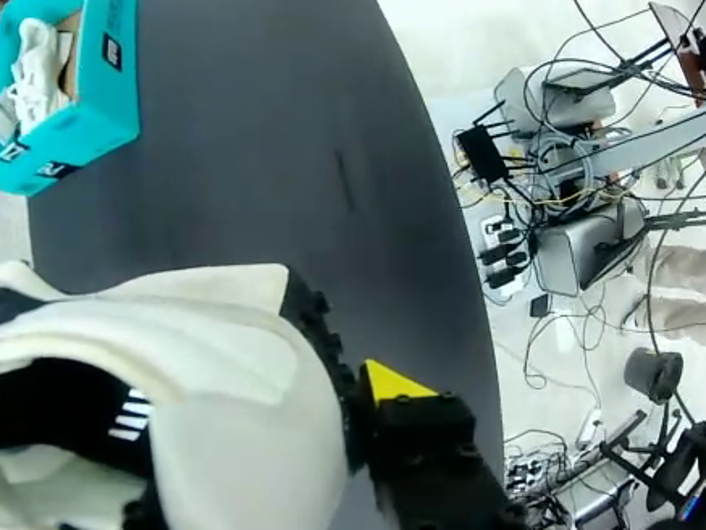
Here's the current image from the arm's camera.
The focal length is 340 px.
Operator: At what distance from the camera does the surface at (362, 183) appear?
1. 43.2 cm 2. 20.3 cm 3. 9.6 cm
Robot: 1. 43.2 cm
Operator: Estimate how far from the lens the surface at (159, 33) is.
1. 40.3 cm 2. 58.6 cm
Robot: 1. 40.3 cm
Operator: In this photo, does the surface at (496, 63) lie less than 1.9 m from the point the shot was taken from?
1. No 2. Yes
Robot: 2. Yes
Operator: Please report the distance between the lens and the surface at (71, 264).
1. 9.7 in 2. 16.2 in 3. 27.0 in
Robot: 2. 16.2 in
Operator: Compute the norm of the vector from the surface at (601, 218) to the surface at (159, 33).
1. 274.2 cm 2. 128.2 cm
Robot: 2. 128.2 cm
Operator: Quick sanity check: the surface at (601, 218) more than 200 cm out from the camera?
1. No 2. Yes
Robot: 1. No
